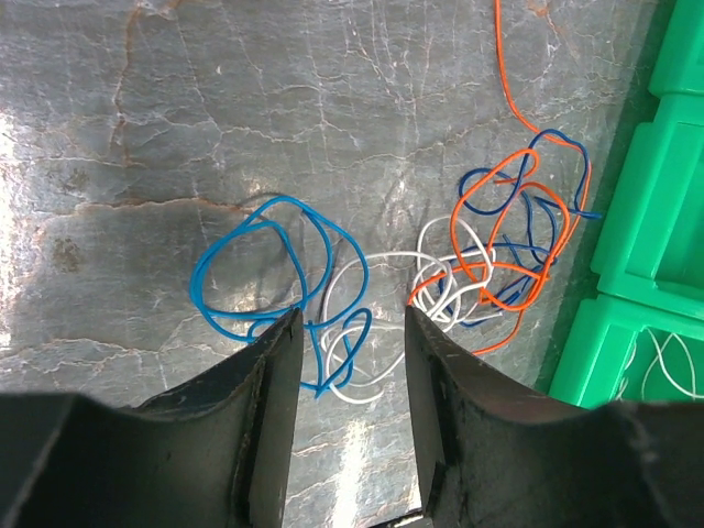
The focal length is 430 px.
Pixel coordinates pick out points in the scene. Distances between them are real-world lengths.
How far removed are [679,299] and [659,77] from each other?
0.436ft

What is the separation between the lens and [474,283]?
236 millimetres

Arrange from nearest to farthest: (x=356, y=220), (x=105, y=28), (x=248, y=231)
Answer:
(x=105, y=28) → (x=248, y=231) → (x=356, y=220)

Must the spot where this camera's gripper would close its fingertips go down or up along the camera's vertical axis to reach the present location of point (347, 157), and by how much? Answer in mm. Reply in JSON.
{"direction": "up", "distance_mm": 65}

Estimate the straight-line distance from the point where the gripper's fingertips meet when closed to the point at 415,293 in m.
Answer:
0.073

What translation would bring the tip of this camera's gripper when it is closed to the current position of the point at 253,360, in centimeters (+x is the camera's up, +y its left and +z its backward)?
(-0.2, 2.2, 5.0)

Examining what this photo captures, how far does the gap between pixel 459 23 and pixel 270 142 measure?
0.343 feet

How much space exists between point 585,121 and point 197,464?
27.7 centimetres

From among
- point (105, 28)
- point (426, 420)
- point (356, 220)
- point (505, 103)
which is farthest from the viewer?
point (505, 103)

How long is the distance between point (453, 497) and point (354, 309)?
0.131m

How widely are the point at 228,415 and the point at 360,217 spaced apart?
137 millimetres

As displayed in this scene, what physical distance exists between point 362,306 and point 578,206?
0.159 metres

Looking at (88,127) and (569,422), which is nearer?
(569,422)

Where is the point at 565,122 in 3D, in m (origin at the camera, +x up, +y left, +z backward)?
(0.082, -0.119, -0.246)

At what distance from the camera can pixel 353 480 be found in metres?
0.235

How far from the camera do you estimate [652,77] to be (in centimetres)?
26.6

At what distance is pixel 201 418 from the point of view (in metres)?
0.057

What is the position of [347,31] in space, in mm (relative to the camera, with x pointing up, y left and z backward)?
(92, 5, -168)

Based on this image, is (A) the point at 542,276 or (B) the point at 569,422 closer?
(B) the point at 569,422

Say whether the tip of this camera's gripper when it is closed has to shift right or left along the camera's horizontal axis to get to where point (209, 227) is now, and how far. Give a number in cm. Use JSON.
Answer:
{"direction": "left", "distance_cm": 5.3}

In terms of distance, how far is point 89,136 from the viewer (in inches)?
5.31

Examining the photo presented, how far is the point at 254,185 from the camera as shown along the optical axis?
6.52 inches

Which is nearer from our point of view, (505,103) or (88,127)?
(88,127)

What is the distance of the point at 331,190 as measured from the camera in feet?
0.599

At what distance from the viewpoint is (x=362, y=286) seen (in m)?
0.204

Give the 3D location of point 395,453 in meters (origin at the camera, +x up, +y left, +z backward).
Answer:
(-0.108, -0.021, -0.246)

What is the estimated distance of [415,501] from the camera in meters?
0.267
